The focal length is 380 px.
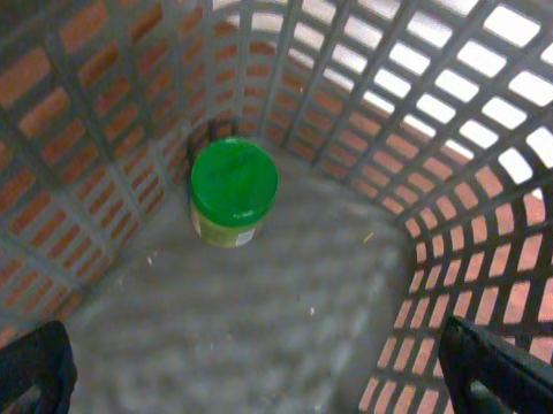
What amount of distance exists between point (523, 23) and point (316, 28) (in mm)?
120

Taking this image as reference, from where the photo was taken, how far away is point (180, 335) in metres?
0.308

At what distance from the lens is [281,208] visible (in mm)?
364

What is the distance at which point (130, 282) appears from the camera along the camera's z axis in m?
0.314

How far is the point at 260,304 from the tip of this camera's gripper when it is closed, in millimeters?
240

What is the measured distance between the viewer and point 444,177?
0.303 m

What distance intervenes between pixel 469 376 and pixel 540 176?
0.684 ft

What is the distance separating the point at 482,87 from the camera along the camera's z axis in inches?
9.28

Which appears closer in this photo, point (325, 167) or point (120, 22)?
point (120, 22)

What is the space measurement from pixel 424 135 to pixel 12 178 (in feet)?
0.863

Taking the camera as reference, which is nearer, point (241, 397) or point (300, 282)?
point (241, 397)

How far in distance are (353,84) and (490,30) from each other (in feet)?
0.305

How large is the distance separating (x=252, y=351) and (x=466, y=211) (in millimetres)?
206

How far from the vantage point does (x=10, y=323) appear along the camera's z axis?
221mm

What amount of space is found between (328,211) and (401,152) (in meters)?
0.095

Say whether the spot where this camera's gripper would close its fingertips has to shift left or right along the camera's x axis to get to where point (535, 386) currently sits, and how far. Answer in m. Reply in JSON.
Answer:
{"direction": "right", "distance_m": 0.051}

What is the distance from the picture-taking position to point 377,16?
23.3 centimetres

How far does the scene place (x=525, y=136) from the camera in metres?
0.241

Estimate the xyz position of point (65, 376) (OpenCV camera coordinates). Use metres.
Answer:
(-0.053, 0.043, 0.091)

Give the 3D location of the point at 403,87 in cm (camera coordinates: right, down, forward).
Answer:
(8.7, -8.2, 26.2)

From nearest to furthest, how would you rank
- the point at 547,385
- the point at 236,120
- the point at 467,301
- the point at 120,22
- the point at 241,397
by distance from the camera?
the point at 547,385 < the point at 120,22 < the point at 467,301 < the point at 241,397 < the point at 236,120

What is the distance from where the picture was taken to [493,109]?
242 millimetres

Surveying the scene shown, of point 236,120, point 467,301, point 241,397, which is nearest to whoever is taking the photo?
point 467,301

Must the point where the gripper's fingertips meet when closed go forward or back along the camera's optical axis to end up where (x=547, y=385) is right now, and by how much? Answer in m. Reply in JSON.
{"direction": "back", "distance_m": 0.028}

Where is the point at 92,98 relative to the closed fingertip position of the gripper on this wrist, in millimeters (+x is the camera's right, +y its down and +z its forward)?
(-88, -90, 91)

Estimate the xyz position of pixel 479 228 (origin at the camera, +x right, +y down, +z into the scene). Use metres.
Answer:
(0.151, 0.016, 0.285)

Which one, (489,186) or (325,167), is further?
(325,167)
